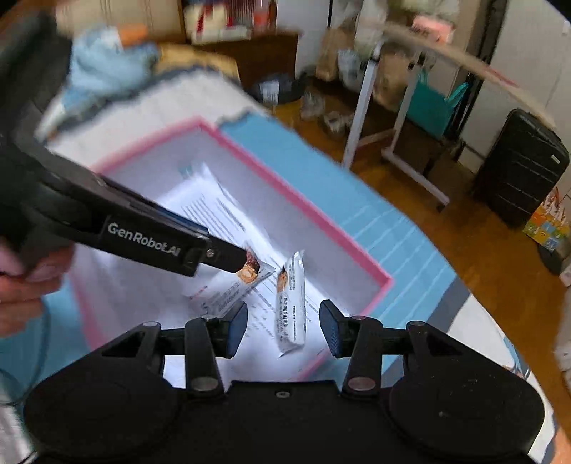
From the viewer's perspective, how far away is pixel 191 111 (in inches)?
20.53

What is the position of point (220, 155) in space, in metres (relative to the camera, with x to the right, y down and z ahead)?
(-0.074, -0.113, 0.301)

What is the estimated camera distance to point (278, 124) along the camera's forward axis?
490 millimetres

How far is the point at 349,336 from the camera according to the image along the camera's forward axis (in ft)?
0.322

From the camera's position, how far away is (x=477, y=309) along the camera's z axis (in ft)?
0.940

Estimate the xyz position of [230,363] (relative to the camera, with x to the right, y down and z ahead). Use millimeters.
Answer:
(-52, 115, 247)

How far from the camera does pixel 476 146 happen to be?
1.063 meters

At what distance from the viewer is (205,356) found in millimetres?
71

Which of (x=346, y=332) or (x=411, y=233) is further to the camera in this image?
(x=411, y=233)

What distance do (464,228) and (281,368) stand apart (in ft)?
3.529

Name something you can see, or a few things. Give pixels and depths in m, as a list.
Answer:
- bar (291, 306): 0.252 m

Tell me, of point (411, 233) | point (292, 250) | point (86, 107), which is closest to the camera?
point (292, 250)

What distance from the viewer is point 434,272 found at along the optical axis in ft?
1.044

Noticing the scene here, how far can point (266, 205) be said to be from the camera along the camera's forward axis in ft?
0.924

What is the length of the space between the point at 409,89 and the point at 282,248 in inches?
37.70

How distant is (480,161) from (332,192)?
4.256ft

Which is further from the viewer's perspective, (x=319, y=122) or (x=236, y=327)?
(x=319, y=122)

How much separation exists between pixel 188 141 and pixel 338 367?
1.029 ft
